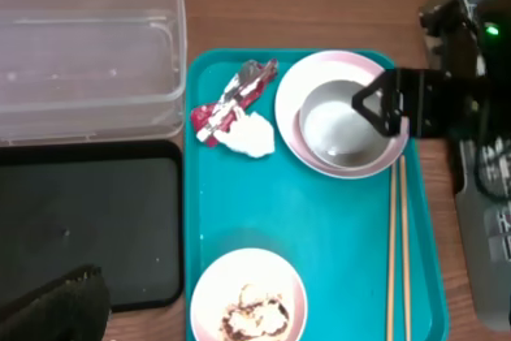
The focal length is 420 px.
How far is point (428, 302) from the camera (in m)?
0.522
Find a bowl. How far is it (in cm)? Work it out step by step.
Location: (246, 268)
Edge pixels: (190, 309), (306, 309)
Size in the image = 306 - 190 = 116 px
Actual size ≈ 12.1 cm
Depth = focal length * actual size / size in the image = 420 * 12.1 / 116 = 43.8 cm
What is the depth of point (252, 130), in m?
0.529
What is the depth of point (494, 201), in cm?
50.2
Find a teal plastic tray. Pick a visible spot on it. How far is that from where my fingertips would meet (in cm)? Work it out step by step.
Where the fingertips would meet: at (307, 287), depth ≈ 9.5 cm
Teal plastic tray: at (263, 203), depth ≈ 52.6 cm
Ahead = object depth - fingertip depth = 52.6 - 9.5 = 43.1 cm
Right of the fingertips ≈ -5.9 cm
Down from the fingertips ≈ 4.8 cm
Distance = sqrt(ahead^2 + right^2 + down^2) = sqrt(43.1^2 + (-5.9)^2 + 4.8^2) = 43.8 cm
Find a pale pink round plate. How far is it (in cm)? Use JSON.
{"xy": [329, 65], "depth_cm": 59.2}
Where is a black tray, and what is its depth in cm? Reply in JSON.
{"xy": [22, 212], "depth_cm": 47.2}
